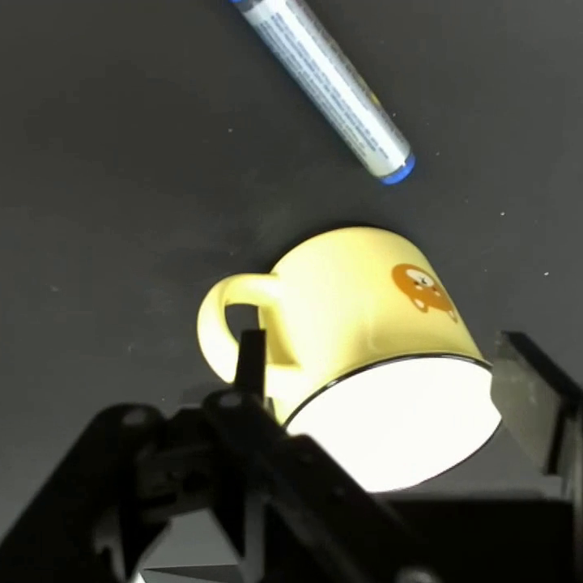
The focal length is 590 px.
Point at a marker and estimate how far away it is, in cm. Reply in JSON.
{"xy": [333, 88], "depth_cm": 22.4}
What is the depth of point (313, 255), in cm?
26.7
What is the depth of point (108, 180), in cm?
24.2
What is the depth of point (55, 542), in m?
0.084
